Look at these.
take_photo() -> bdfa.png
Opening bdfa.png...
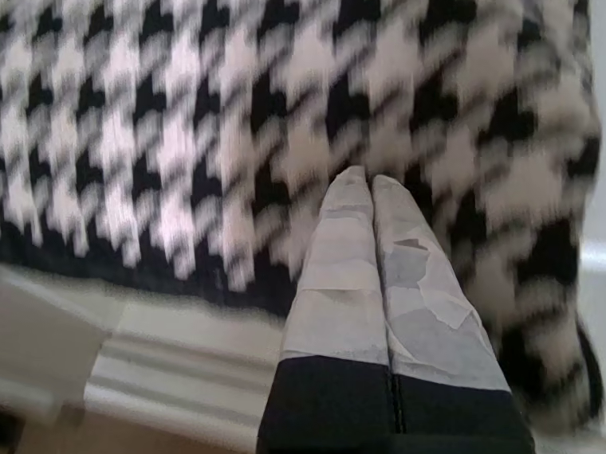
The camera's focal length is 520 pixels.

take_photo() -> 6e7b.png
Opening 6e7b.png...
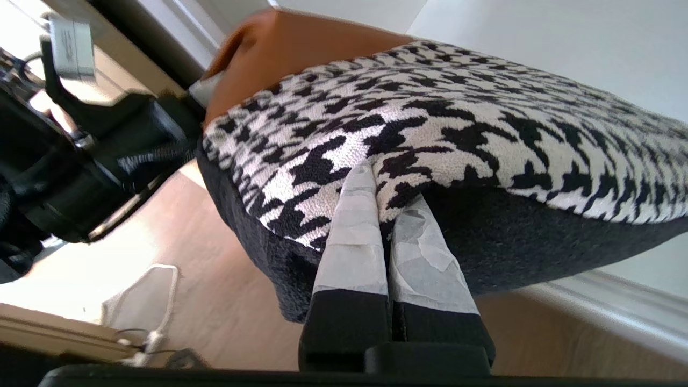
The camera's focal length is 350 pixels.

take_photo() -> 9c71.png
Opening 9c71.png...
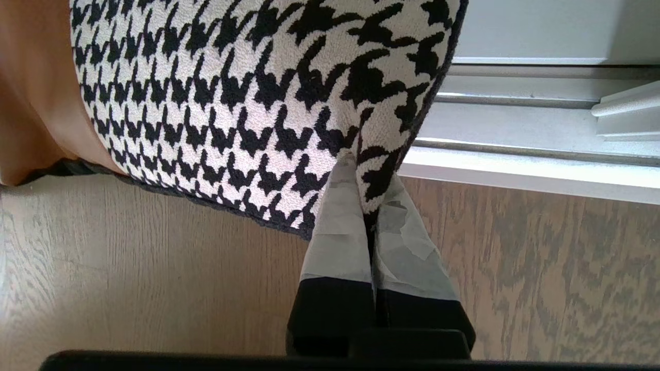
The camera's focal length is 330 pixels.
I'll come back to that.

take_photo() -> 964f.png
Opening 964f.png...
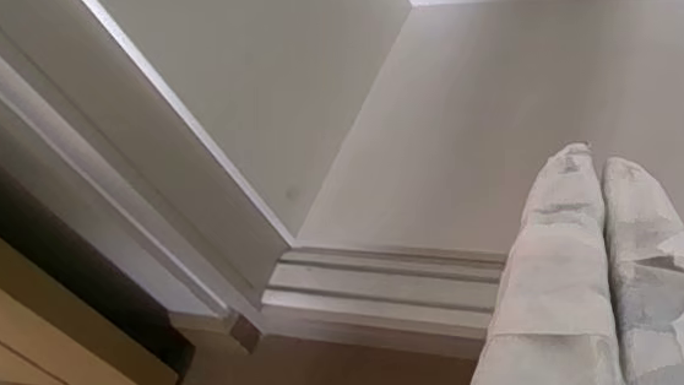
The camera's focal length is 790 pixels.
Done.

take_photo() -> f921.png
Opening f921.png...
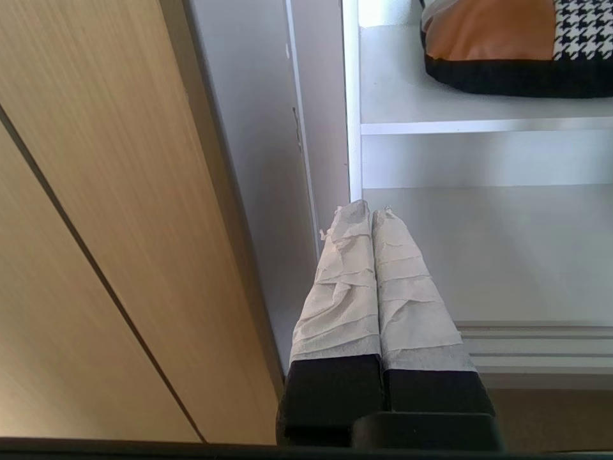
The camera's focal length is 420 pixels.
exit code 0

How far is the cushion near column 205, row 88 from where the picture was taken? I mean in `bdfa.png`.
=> 0.171 metres
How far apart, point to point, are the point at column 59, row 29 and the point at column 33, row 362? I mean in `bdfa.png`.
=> 0.555 metres
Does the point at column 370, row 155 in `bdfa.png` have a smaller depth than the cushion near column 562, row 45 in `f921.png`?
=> Yes
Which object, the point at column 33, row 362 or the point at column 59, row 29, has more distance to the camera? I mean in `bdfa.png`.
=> The point at column 33, row 362
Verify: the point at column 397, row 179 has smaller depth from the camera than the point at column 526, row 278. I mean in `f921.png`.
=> No
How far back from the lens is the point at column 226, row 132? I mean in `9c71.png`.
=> 0.163 metres
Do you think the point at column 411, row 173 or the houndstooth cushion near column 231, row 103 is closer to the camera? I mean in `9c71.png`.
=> The houndstooth cushion near column 231, row 103
